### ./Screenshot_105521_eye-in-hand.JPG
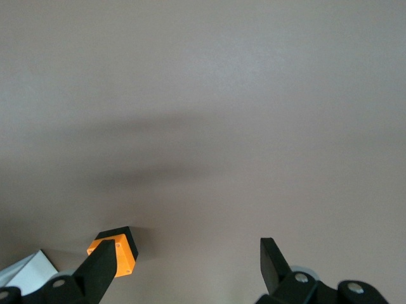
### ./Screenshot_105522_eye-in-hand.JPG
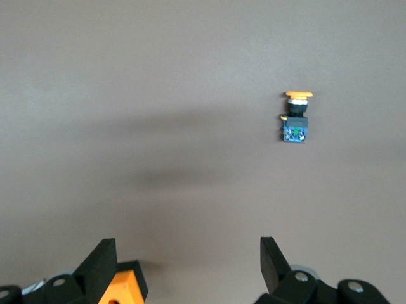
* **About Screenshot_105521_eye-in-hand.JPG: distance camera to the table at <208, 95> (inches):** 19
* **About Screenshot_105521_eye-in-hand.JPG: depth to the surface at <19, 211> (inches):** 21
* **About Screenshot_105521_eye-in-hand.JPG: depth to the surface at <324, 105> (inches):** 19
